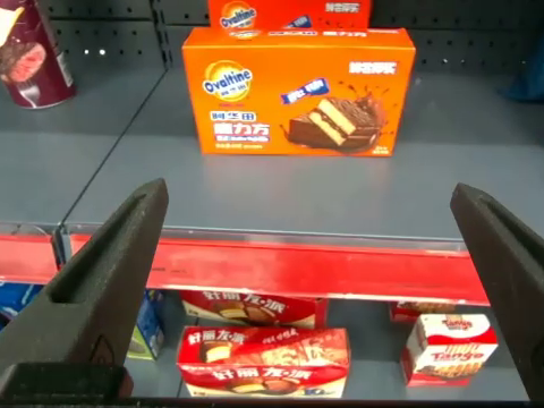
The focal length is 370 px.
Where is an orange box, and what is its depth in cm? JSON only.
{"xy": [299, 91], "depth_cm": 31.0}
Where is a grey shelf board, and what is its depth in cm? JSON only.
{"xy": [483, 141], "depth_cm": 37.3}
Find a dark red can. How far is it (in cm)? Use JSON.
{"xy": [9, 26], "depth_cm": 35.5}
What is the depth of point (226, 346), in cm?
50.2
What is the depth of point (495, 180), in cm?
32.5
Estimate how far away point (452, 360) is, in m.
0.516
